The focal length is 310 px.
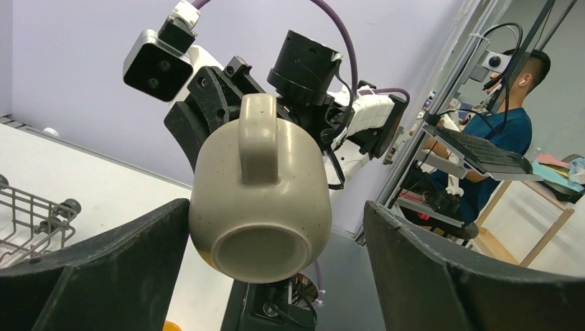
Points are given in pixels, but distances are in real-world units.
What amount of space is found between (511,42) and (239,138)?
2.718 ft

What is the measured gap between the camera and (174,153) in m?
0.855

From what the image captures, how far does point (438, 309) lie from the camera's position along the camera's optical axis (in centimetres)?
7.4

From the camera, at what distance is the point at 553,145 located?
282.7 centimetres

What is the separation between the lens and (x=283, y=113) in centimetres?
24.3

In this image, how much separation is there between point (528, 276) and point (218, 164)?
0.333 feet

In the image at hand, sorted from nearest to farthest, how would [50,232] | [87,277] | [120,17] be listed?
[87,277]
[50,232]
[120,17]

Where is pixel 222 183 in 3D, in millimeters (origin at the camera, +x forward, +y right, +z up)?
(117, -26, -7)

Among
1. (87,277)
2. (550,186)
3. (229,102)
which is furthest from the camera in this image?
(550,186)

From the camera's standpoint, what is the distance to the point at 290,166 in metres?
0.123

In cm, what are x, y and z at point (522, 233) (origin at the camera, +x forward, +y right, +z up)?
(247.2, 183.1, -54.3)

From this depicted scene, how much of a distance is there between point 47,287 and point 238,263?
0.239 ft

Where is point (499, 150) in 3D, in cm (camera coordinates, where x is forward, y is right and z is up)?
(86.0, 57.0, 4.2)

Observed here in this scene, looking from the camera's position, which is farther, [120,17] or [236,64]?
[120,17]

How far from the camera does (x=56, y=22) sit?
0.731 m

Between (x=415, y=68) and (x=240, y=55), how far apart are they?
17.80 inches

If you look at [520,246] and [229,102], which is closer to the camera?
[229,102]

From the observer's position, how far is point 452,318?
0.224ft

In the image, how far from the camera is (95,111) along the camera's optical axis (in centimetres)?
81.4

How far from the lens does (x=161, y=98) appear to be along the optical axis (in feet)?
0.822

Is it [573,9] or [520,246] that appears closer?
[520,246]

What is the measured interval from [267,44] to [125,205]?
49.1 cm

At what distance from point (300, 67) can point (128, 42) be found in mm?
652
